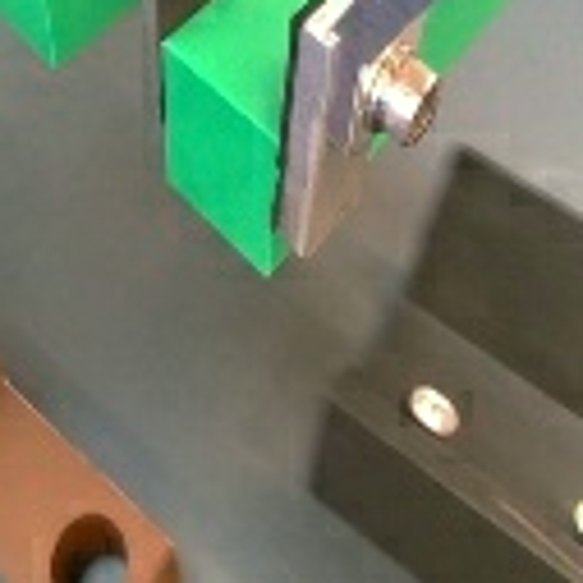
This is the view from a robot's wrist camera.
Answer this for the image: the spot at (6, 172) closer to the camera than the spot at (250, 112)?

no

I need to know: is the spot at (378, 34) over 59 mm from the camera?

yes

Depth to the spot at (341, 254), please.

253 mm

So how far away from us is the spot at (566, 346) in this picture?

224 mm

Estimate how far from the lens the spot at (502, 286) is.

228 mm

